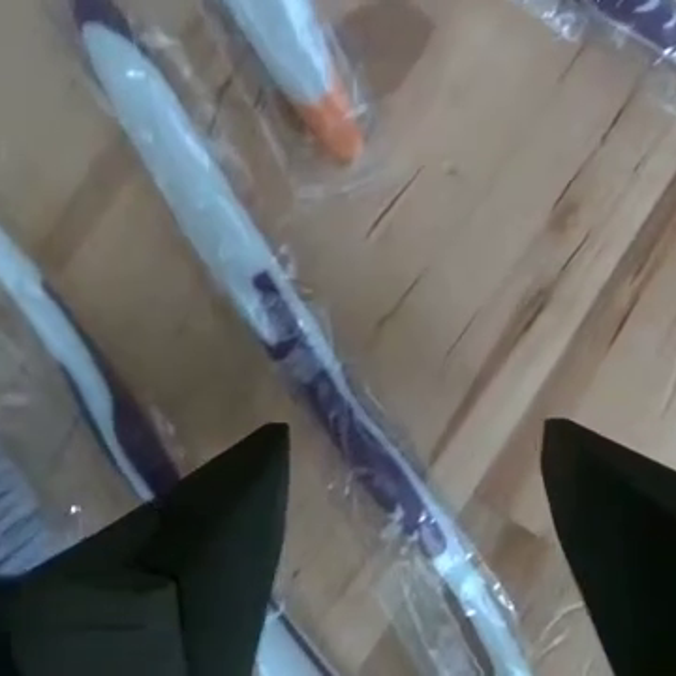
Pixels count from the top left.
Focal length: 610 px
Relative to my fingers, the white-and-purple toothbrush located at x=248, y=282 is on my left.
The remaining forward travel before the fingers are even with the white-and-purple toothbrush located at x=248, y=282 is 1.4 cm.
